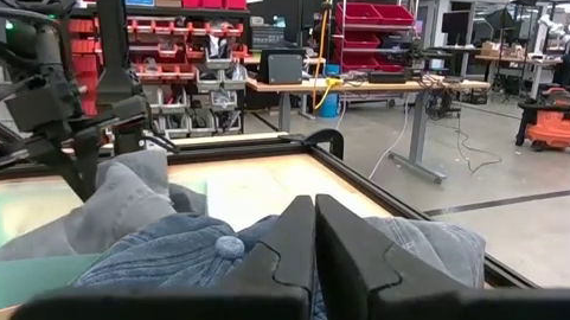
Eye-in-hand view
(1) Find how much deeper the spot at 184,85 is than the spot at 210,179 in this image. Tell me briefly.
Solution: The spot at 184,85 is farther by 5.1 ft.
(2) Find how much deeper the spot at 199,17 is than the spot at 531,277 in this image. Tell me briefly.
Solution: The spot at 199,17 is farther by 1.2 ft.
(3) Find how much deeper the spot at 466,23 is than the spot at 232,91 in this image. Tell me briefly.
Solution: The spot at 466,23 is farther by 8.1 ft.
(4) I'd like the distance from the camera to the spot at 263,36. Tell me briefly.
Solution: Looks like 14.7 ft.
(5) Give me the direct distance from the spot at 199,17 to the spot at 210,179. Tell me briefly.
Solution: The distance is about 5.7 ft.
